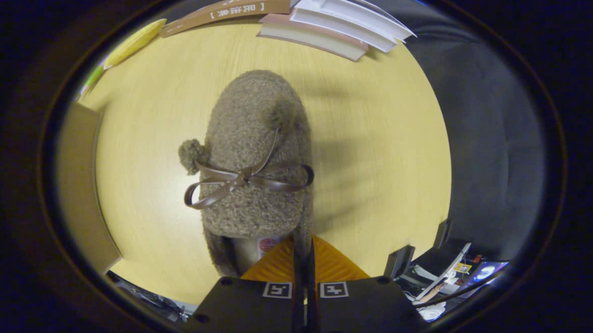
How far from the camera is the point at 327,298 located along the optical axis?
0.157 feet

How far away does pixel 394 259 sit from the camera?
0.19m

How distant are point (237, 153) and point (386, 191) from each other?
19.4 centimetres

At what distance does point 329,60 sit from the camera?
19.4cm

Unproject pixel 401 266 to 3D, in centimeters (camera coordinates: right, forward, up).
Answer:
(18.6, 19.7, -20.3)

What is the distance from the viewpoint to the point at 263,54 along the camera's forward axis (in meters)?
0.17

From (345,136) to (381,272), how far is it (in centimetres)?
26.3

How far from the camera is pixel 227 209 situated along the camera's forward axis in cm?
9.0

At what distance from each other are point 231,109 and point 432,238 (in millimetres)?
413

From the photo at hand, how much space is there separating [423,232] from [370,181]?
18.8cm

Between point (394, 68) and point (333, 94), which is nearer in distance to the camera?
point (333, 94)

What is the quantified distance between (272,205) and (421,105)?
1.093 feet

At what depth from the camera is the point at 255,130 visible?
0.10 m

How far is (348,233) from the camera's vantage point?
182 millimetres

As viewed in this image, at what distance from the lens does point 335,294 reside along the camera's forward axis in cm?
5.1

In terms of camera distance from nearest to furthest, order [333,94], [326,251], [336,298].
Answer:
[336,298]
[326,251]
[333,94]

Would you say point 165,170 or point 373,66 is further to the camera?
point 373,66

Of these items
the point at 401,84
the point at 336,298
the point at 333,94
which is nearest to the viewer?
the point at 336,298

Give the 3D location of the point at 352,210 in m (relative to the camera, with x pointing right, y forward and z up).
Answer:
(0.067, 0.185, -0.061)

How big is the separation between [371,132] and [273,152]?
6.14 inches

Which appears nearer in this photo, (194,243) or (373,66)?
(194,243)

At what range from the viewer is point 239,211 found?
0.09 metres

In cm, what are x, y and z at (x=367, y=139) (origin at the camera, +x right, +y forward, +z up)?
(9.1, 19.6, 4.2)
